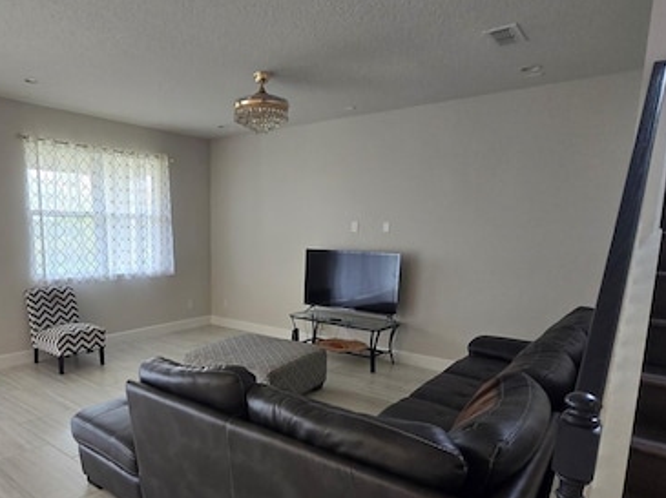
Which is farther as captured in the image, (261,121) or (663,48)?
(261,121)

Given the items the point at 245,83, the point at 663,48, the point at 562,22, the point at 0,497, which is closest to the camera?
the point at 0,497

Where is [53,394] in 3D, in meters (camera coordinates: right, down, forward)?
(-2.39, 1.24, 3.23)

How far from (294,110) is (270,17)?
2.13m

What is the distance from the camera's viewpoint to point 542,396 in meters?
1.68

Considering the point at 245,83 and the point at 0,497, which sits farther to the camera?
the point at 245,83

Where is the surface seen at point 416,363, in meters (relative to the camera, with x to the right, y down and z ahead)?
(0.83, 1.26, 4.88)

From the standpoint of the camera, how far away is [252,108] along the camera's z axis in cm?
334

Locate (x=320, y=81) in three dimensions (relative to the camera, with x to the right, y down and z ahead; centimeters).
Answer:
(-18, -134, 396)

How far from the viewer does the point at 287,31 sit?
2988mm

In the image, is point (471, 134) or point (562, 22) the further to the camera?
point (471, 134)

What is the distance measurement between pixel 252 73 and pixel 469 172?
7.43 ft

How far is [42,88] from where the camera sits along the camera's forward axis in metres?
3.70

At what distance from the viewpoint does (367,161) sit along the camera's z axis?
5.17 m

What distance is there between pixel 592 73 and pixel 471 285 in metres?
1.87

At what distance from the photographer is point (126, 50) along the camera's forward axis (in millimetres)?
3039

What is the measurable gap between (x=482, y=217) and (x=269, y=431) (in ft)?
12.1

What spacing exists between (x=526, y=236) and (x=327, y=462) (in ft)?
12.2

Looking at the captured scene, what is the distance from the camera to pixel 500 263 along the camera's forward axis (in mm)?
4573

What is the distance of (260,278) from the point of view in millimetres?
5913

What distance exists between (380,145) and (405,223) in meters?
0.88

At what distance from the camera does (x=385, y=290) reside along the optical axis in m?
4.89

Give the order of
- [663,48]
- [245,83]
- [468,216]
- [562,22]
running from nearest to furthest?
[663,48], [562,22], [245,83], [468,216]
